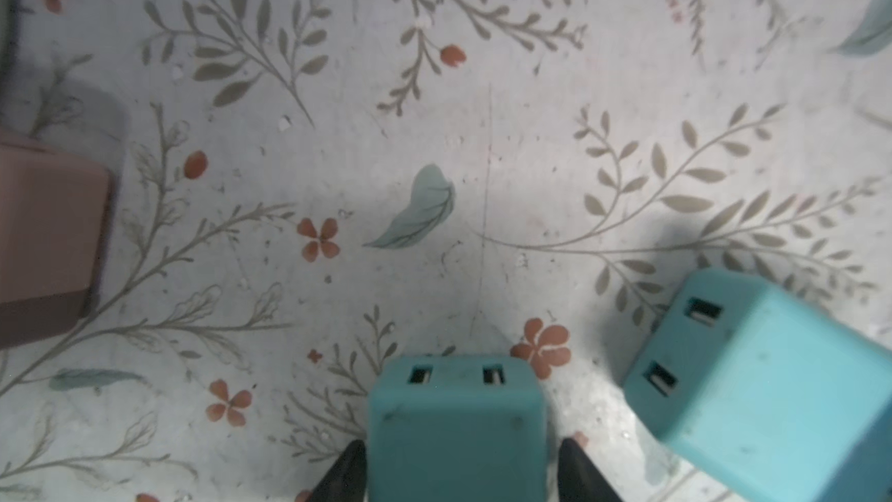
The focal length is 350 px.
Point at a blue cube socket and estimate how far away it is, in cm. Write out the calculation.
Position in the image: (796, 411)
Edge pixels: (728, 486), (833, 320)
Span in the image = √((833 − 728)² + (486 − 320)²) = 196 px
True span ≈ 3.9 cm
Distance = focal length × true span / span in the image = 350 × 3.9 / 196 = 7.0 cm
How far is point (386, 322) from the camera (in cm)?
9.8
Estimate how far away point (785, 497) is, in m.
0.07
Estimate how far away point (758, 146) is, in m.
0.09
